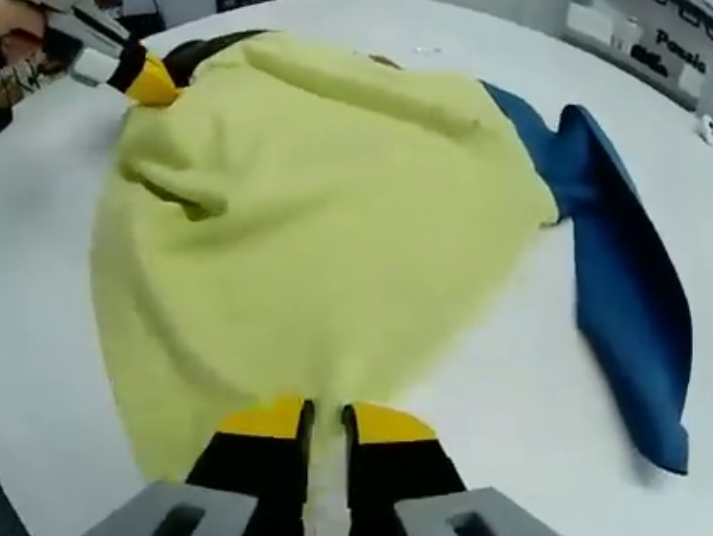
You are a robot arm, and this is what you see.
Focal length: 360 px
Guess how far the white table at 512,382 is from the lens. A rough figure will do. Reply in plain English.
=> The white table at 512,382 has a depth from the camera of 14 cm.
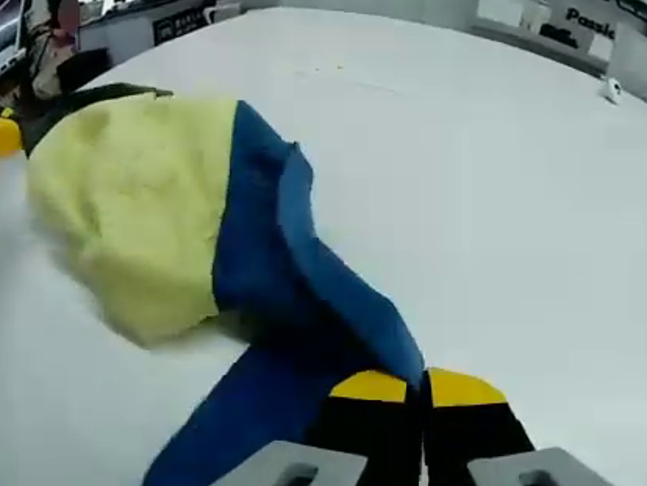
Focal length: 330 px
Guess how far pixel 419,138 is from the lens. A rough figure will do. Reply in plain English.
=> Pixel 419,138 has a depth from the camera of 30 cm.
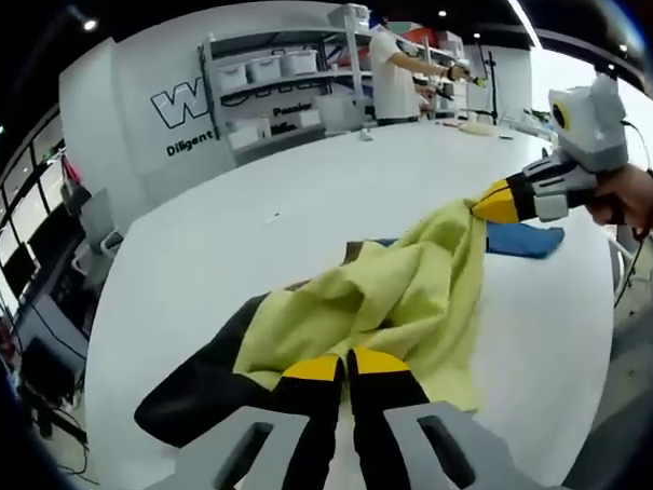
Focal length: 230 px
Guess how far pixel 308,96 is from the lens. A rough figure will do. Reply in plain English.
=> Pixel 308,96 has a depth from the camera of 248 cm.
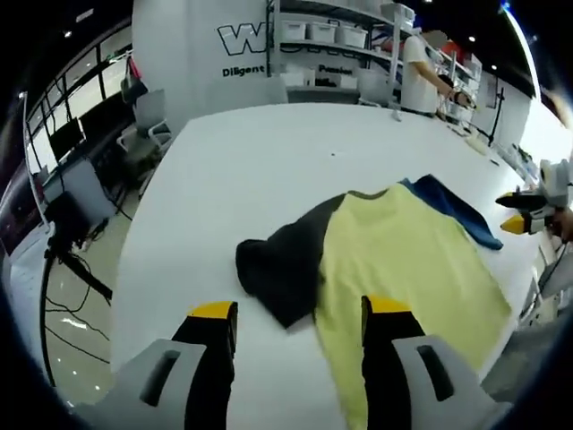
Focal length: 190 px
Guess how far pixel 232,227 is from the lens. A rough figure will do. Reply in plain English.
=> Pixel 232,227 has a depth from the camera of 29 cm.
